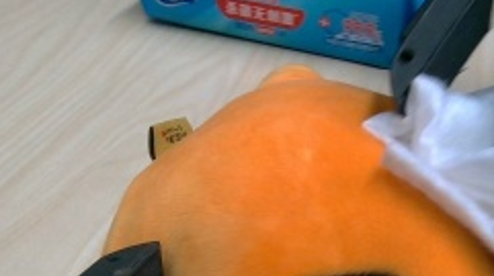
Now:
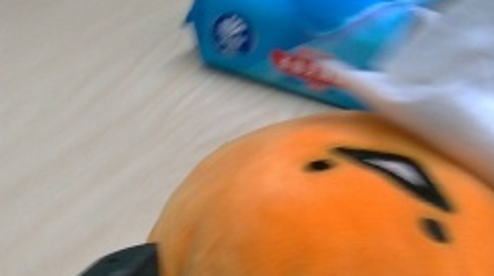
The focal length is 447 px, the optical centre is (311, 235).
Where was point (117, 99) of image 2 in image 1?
[65, 61]
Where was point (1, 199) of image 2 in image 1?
out of view
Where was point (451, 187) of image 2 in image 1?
moved
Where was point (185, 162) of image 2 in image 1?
[144, 116]
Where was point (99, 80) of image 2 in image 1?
[42, 44]
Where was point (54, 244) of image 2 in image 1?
[24, 207]
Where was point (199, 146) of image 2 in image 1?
[156, 99]
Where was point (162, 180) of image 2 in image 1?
[124, 136]
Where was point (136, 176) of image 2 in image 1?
[96, 135]
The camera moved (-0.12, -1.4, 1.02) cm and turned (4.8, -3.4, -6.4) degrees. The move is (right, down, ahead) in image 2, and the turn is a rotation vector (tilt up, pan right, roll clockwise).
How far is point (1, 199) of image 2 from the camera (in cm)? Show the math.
Same point in image 1: out of view, so can't triangulate
Estimated depth ≈ 22.3 cm
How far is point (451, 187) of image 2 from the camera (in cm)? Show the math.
Same point in image 1: it moved, so can't triangulate
Estimated depth ≈ 9.1 cm
